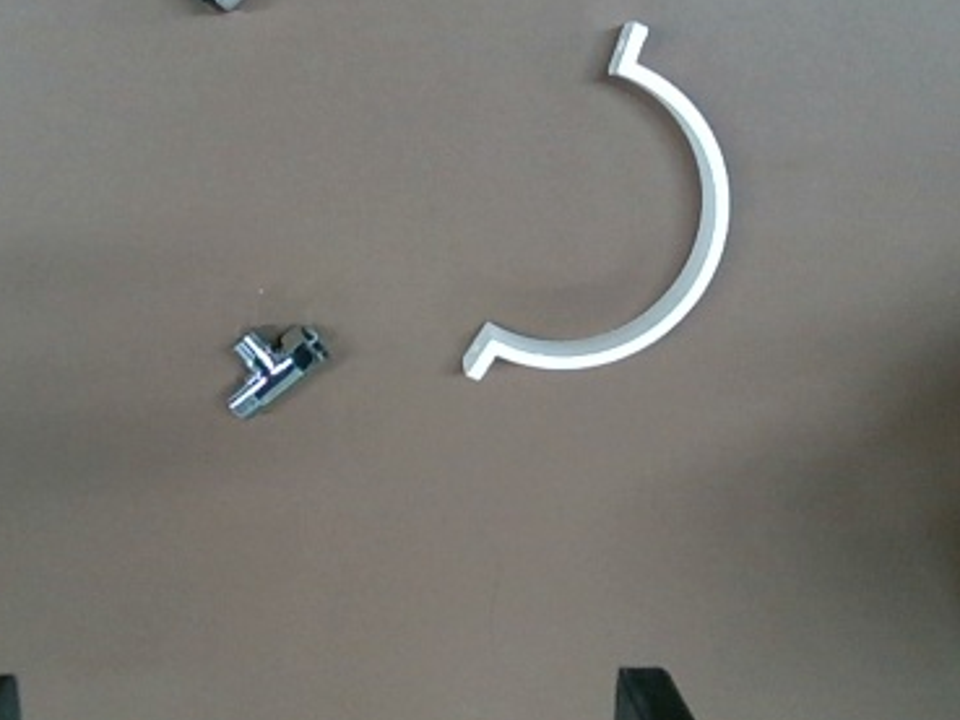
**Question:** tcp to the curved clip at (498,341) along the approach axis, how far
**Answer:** 358 mm

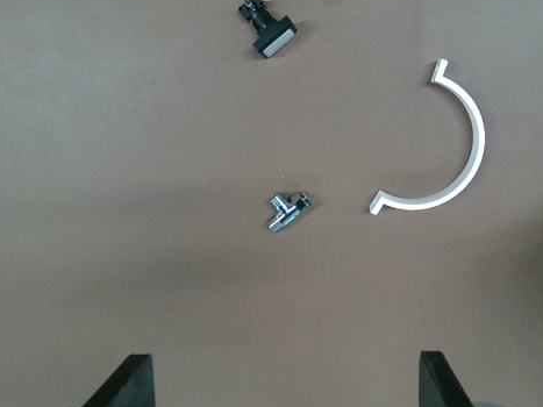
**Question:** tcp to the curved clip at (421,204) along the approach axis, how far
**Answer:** 376 mm

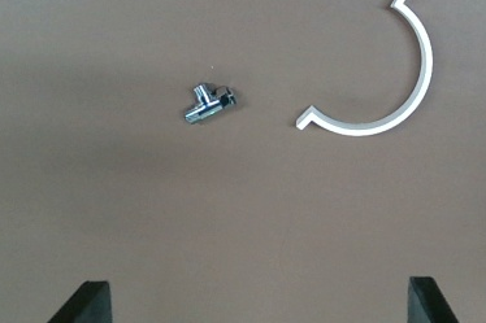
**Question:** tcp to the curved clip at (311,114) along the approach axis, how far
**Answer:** 399 mm

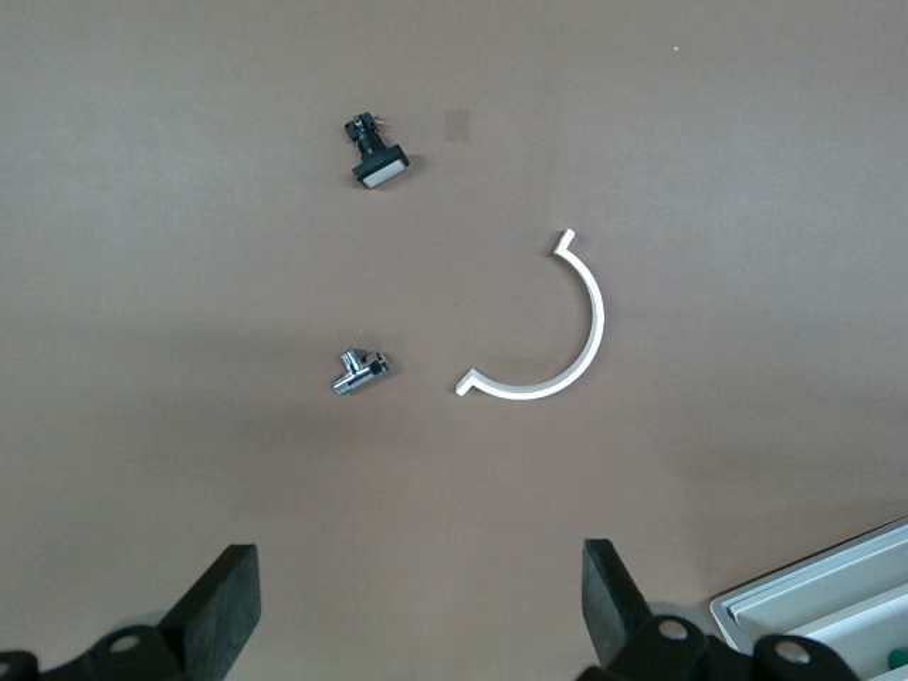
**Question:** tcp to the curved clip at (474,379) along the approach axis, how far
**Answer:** 387 mm

